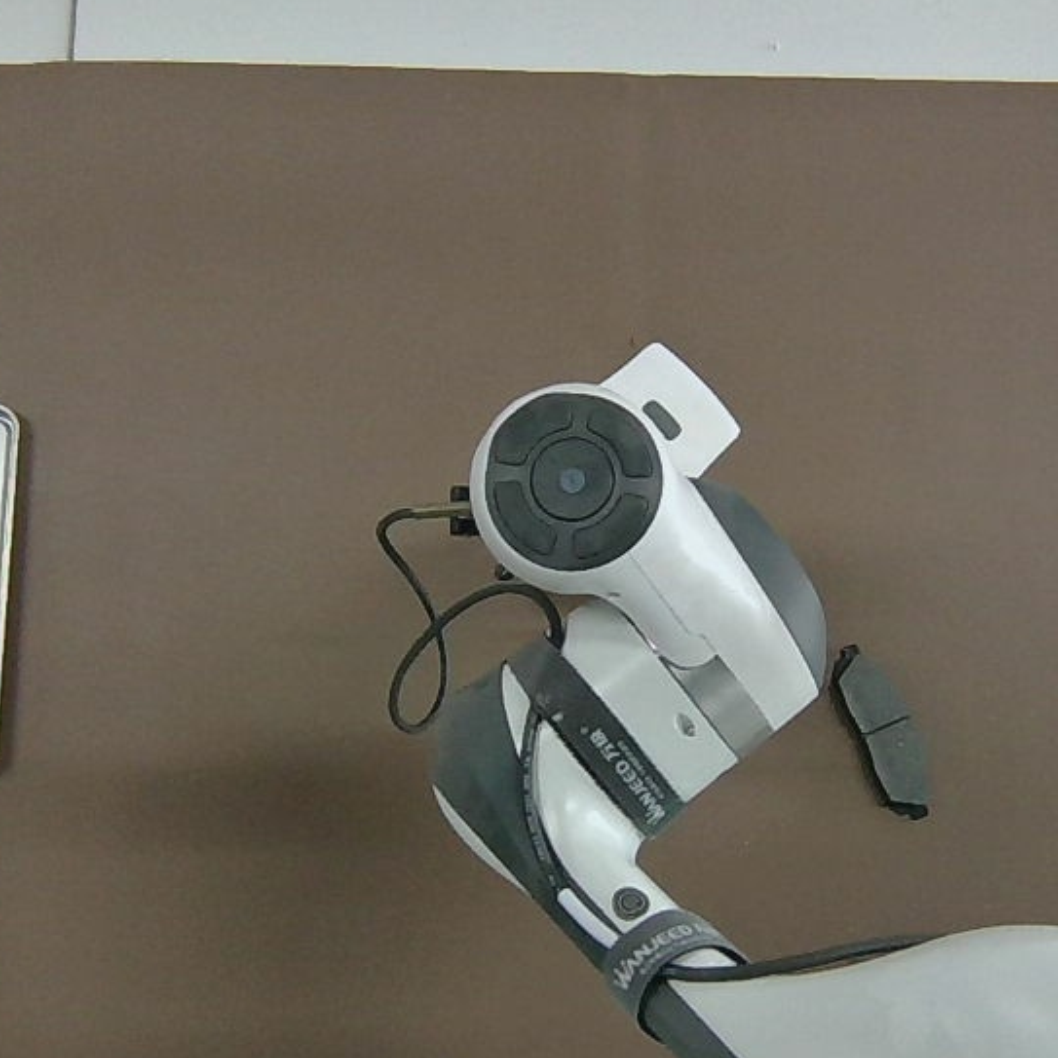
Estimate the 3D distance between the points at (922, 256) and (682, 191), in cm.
17.1
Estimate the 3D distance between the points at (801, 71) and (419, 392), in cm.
35.1
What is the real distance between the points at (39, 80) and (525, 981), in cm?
69.7
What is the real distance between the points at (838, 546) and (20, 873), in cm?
56.6
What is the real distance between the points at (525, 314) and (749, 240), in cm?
16.3
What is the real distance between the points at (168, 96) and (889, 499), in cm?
56.9
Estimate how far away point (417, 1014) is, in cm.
84.5
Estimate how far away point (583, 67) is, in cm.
93.1
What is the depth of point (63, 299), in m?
0.897
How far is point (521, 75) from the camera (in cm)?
93.1
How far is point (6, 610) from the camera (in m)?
0.861
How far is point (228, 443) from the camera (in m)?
0.890
